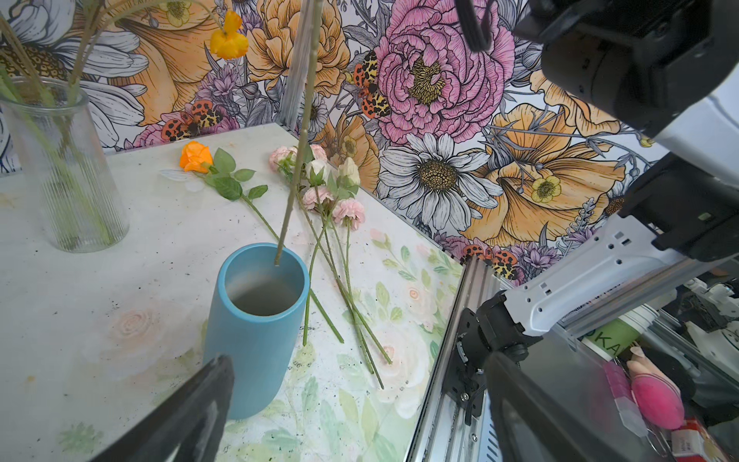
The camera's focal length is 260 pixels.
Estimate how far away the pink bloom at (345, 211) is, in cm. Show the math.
Actual size ≈ 7.4 cm
Edges: (334, 206), (364, 219)
Size in pixels = sqrt((364 - 334)^2 + (219 - 206)^2) = 33 px
Depth = focal length * actual size / size in pixels = 260 * 7.4 / 33 = 58.3 cm
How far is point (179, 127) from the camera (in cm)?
61.5
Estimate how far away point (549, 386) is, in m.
0.533
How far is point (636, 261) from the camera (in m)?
0.302
